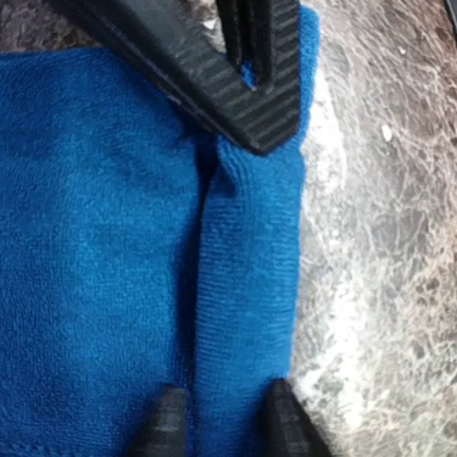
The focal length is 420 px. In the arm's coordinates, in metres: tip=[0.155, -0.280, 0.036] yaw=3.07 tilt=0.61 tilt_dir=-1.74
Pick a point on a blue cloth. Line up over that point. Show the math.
Blue cloth: at (57, 252)
Where the gripper would land: (223, 385)
Error right in the image ~ -0.045 m
Error up in the image ~ 0.036 m
Image right, in the arm's axes = (cos(yaw), sin(yaw)) = (cos(3.07), sin(3.07)) = (-0.997, 0.072)
Image up, in the arm's axes = (-sin(yaw), cos(yaw)) = (-0.072, -0.997)
Move = error right * image right + error up * image up = -0.045 * (-0.997, 0.072) + 0.036 * (-0.072, -0.997) = (0.042, -0.039) m
Goal = tip + move = (0.155, -0.280) + (0.042, -0.039) = (0.197, -0.319) m
Distance to move = sqrt(0.042**2 + (-0.039)**2) = 0.057 m
Lined up already (within 0.02 m)? 0.057 >= 0.02, so no
